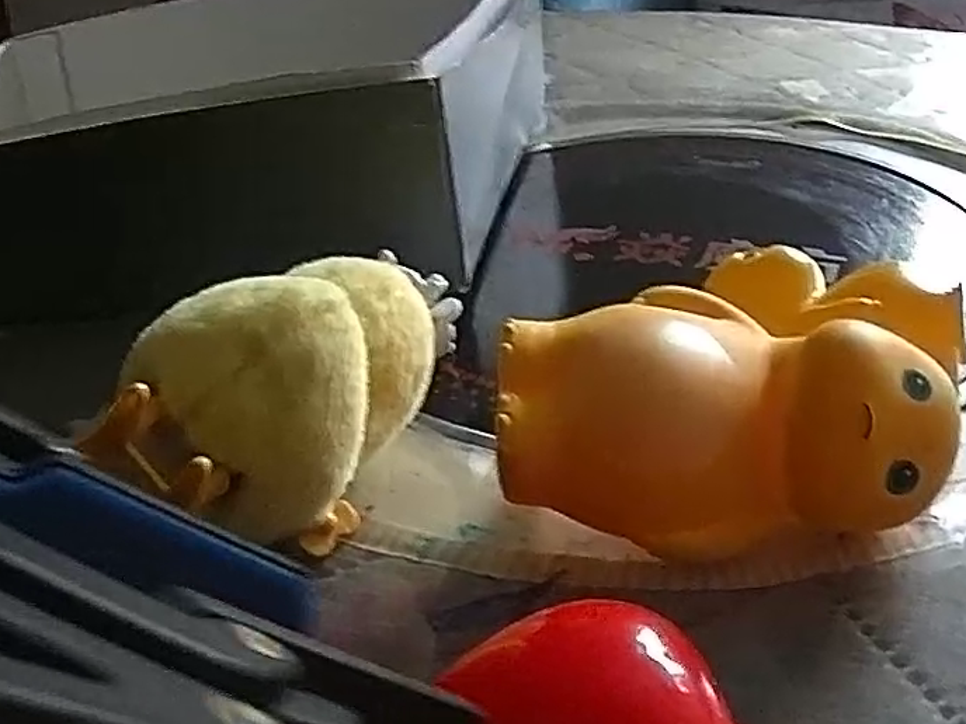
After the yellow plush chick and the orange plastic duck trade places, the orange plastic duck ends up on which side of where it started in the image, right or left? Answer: left
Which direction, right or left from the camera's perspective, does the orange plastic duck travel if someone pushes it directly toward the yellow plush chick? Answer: left
